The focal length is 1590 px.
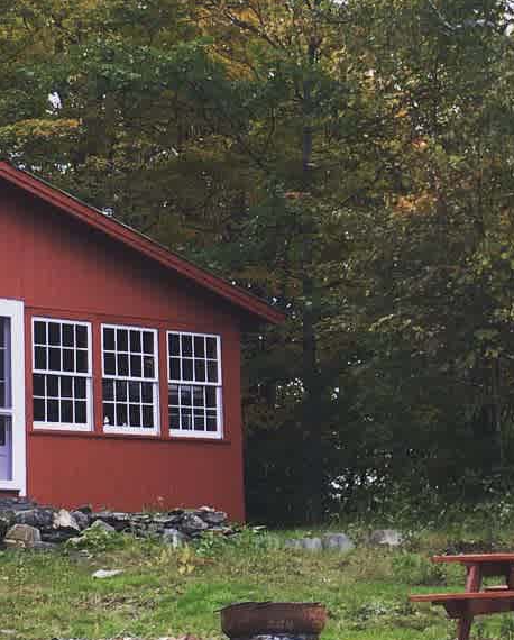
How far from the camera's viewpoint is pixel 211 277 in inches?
882

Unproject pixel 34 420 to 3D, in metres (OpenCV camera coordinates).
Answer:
(-2.87, 1.30, 20.42)

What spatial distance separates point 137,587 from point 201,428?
775cm

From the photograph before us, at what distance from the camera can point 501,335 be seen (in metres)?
20.9

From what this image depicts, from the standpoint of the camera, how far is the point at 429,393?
2255 cm

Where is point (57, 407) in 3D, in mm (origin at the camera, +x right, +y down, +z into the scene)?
(-2605, 1141, 20784)

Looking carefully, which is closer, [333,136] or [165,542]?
[165,542]

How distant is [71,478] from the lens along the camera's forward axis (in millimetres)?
20709

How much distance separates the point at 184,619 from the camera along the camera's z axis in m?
13.1

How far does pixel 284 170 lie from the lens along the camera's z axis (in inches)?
1111

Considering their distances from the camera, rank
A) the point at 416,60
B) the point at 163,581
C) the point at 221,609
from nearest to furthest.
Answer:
the point at 221,609 < the point at 163,581 < the point at 416,60

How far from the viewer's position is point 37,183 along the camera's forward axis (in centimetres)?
2054

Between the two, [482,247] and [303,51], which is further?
[303,51]

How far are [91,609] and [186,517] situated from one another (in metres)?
6.78

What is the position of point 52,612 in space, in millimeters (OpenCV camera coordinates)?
(-1712, 2443, 13321)

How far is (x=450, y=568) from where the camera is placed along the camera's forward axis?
51.7 ft

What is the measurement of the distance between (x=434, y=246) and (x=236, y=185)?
9.35 m

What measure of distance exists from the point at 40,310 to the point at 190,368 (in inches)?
108

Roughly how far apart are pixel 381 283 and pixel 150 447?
3.83 meters

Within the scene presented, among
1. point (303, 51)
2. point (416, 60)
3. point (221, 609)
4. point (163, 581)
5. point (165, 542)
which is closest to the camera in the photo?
point (221, 609)

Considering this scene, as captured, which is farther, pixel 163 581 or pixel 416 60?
pixel 416 60

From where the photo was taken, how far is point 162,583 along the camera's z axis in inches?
590

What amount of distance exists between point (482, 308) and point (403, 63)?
155 inches
